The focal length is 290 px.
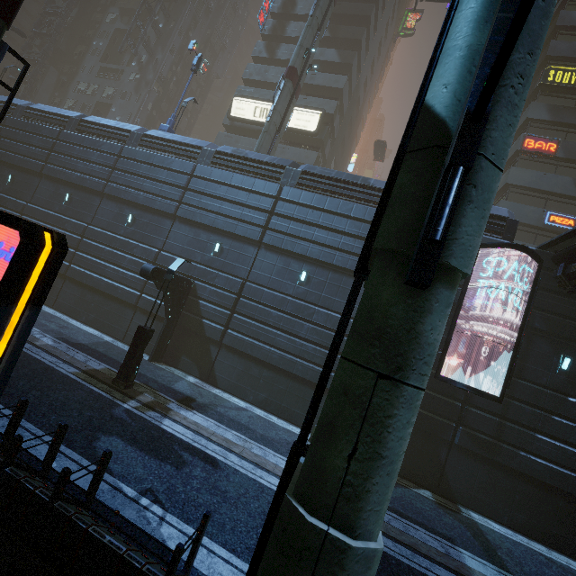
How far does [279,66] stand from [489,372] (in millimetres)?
37341

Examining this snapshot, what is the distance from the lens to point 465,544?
9469mm

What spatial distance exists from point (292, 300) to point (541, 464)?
1266 centimetres

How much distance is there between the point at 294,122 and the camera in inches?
1188

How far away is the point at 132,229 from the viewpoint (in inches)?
731

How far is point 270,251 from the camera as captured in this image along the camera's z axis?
53.4 feet

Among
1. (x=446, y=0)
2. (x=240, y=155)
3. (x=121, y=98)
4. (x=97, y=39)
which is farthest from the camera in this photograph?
(x=97, y=39)

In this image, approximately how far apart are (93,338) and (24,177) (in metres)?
15.2

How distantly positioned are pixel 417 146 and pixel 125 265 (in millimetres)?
19141

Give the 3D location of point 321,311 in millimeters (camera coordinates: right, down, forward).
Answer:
(1742, 1231, 14867)

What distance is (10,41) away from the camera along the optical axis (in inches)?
2061

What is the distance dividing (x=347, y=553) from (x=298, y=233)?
582 inches

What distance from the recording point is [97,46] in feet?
142

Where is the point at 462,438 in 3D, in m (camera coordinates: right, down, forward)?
(7.62, 6.60, 12.60)

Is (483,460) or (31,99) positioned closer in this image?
(483,460)

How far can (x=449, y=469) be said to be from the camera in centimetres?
1268

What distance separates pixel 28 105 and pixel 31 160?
22.0 ft

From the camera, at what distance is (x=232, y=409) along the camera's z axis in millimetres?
13359

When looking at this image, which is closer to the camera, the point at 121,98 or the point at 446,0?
the point at 446,0

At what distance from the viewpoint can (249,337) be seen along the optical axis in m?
15.5

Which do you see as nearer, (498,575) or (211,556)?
(211,556)

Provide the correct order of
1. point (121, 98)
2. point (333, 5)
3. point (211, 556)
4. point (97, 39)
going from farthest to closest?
point (97, 39), point (121, 98), point (333, 5), point (211, 556)

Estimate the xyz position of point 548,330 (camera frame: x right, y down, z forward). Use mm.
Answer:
(11429, 1875, 12633)
